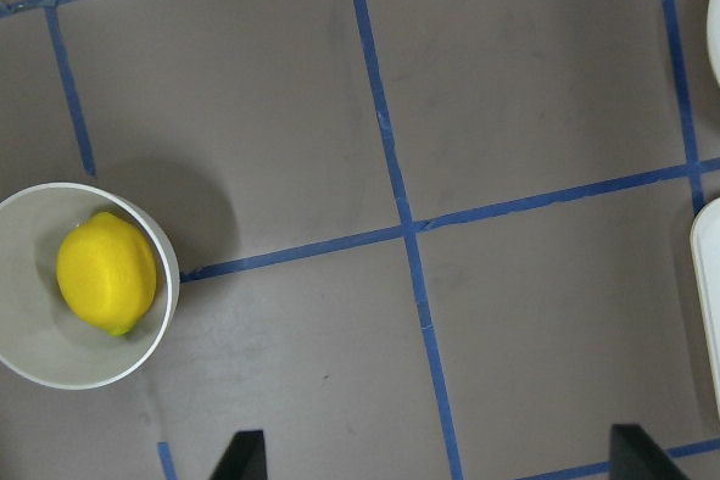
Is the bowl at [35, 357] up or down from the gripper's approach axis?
down

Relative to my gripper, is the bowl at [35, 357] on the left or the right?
left

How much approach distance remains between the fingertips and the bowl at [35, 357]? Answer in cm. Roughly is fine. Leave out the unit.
26

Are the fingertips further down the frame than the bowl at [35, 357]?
yes

